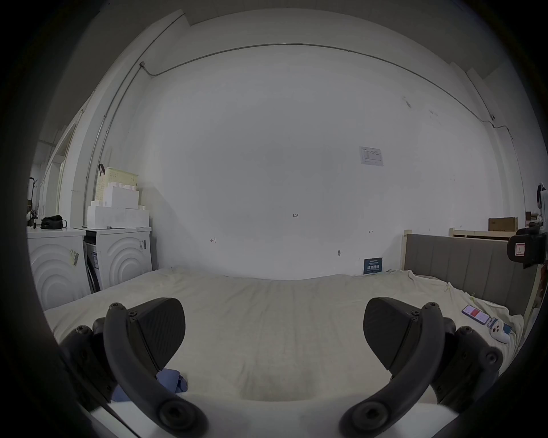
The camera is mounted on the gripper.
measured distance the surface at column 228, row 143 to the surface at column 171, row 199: 2.3 ft
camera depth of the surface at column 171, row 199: 4.1 ft
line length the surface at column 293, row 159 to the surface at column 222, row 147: 2.0 ft
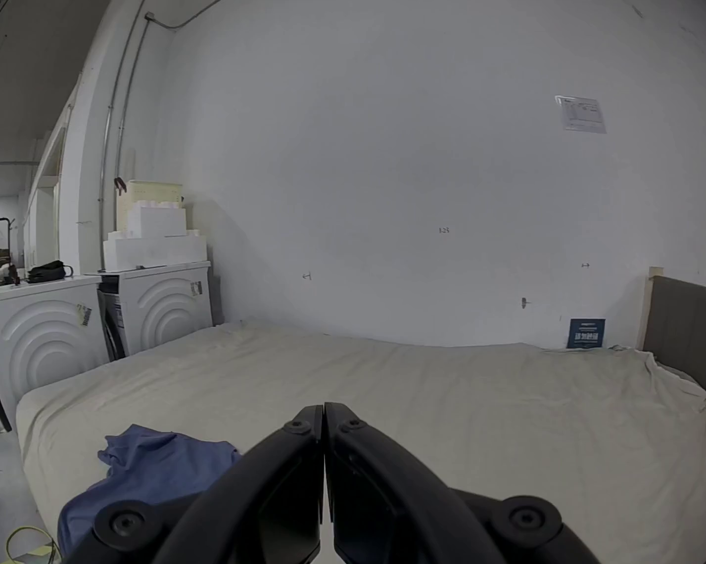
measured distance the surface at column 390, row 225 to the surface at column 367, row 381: 2.2 ft
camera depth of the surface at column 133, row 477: 1.0 ft
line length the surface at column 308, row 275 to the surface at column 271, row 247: 0.9 ft
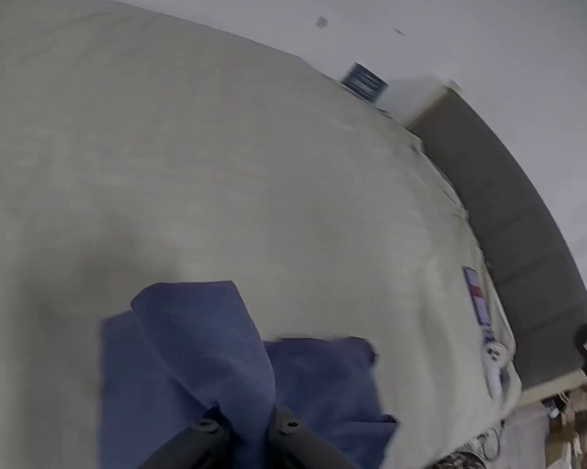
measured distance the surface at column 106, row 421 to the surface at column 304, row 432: 0.6 ft
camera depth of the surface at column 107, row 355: 0.6 ft
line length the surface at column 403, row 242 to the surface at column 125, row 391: 1.7 ft
